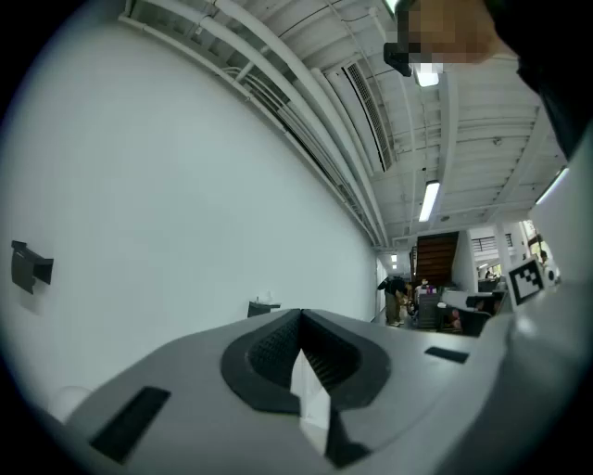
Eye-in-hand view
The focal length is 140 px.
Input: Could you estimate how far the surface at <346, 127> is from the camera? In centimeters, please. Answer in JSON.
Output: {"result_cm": 109.3}
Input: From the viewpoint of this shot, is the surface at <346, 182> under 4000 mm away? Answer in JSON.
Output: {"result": true}
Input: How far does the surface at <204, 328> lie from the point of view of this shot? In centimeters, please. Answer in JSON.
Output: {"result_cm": 53.0}
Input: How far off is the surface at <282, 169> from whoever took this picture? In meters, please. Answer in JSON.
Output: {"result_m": 1.154}
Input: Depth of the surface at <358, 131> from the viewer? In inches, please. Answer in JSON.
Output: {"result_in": 46.3}
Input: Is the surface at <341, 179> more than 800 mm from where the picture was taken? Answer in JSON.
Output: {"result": true}
